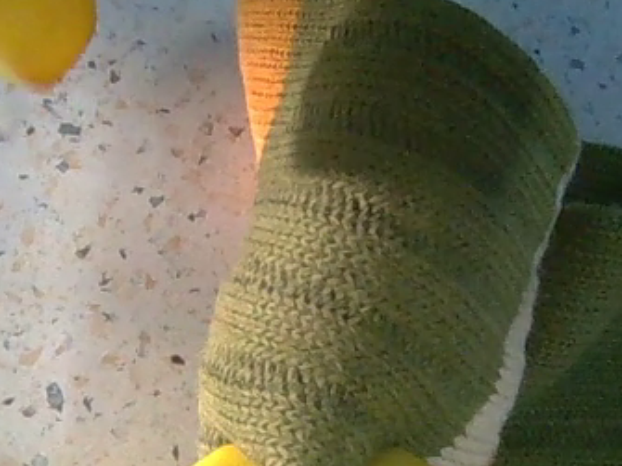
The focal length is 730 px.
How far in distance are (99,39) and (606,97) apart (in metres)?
0.10

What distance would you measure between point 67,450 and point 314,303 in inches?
2.14

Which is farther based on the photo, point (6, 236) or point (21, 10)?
point (6, 236)

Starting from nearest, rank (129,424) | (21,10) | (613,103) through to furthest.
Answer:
(21,10) → (129,424) → (613,103)

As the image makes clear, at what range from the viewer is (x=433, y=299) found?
0.294 feet

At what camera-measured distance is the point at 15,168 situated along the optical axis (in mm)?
128

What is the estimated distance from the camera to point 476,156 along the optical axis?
9.6 centimetres

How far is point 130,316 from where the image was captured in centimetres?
12.3

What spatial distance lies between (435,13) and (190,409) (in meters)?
0.07

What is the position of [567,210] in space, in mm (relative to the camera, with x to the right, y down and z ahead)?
(46, -4, 130)

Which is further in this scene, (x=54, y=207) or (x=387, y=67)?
(x=54, y=207)

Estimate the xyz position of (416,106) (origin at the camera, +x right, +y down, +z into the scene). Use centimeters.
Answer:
(1.4, -1.7, 9.6)

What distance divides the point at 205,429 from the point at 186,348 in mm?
32

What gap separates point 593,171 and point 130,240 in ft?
0.29

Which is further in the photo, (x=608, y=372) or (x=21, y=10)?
(x=608, y=372)

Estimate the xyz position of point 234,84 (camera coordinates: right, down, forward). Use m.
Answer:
(-0.015, -0.029, 0.139)

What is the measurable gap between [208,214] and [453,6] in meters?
0.06

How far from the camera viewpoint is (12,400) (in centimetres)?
11.6

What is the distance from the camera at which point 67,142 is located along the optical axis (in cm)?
13.1

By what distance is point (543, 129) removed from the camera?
103 mm

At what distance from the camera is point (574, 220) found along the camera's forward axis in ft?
0.42

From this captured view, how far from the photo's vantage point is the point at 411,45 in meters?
0.10

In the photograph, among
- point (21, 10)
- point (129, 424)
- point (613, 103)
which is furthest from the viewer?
point (613, 103)
